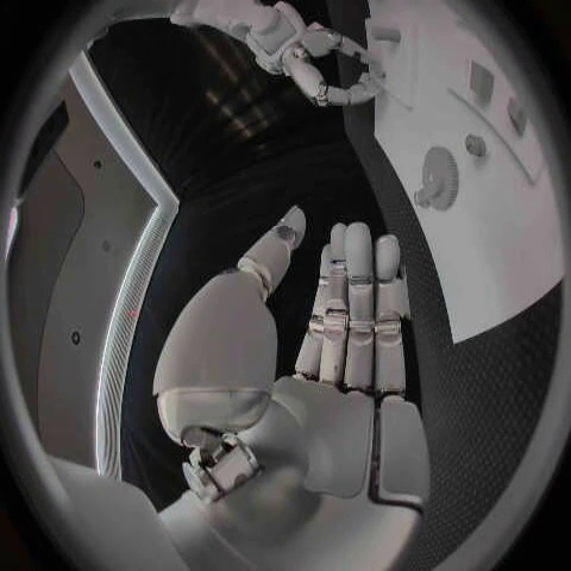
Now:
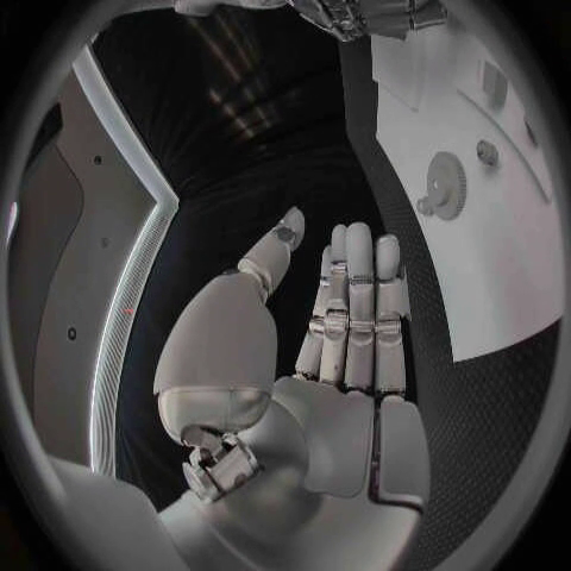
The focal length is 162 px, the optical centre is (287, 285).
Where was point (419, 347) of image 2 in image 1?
[419, 338]
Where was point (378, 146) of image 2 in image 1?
[377, 144]
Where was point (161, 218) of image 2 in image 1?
[162, 220]
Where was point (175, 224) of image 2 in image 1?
[176, 225]
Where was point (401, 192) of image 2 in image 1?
[399, 187]
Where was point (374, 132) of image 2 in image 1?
[372, 131]
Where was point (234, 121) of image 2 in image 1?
[233, 122]
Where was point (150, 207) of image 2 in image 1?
[151, 210]
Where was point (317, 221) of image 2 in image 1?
[317, 220]
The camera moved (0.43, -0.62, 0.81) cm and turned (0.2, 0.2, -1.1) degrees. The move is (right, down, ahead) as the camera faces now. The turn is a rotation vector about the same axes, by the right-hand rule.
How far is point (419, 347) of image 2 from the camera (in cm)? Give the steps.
Match in image 1: (419, 338)
Lens distortion: too large to triangulate
Depth by eye ≈ 21.3 cm
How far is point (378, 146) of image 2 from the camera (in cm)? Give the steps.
Match in image 1: (377, 144)
Lens distortion: too large to triangulate
Depth by eye ≈ 27.4 cm
